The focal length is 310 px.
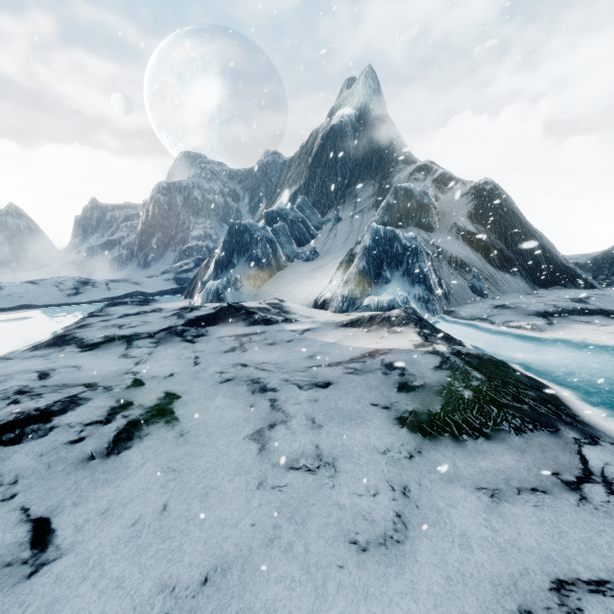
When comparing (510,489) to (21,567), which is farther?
(510,489)

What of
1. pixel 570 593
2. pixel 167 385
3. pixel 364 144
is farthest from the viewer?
pixel 364 144

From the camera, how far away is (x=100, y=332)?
1448 centimetres

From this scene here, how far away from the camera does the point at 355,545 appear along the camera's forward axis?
3803 mm

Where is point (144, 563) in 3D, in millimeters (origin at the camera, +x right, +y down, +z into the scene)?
(-1926, 3040, 3637)

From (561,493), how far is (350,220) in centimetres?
3419

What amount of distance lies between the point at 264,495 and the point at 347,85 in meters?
64.6

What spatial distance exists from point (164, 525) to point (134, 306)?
84.0 ft

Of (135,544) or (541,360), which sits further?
(541,360)

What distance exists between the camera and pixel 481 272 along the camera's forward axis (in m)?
23.7

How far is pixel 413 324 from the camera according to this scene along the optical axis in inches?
498

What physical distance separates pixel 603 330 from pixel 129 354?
2003cm

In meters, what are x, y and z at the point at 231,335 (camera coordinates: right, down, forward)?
(-3.33, 1.25, 13.59)

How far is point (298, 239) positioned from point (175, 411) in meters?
29.4

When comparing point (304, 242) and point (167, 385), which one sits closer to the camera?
point (167, 385)

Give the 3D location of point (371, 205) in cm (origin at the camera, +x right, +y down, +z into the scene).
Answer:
(771, -1205, 3656)

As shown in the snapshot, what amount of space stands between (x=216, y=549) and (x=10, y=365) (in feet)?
40.5

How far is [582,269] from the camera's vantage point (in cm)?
3519

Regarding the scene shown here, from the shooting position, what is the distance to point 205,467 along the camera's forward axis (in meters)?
5.34

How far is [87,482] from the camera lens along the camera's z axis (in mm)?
4941

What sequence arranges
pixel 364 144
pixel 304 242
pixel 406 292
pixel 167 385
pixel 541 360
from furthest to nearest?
pixel 364 144 > pixel 304 242 > pixel 406 292 > pixel 541 360 > pixel 167 385

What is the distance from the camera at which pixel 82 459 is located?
17.8ft

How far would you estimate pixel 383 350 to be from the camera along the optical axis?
412 inches
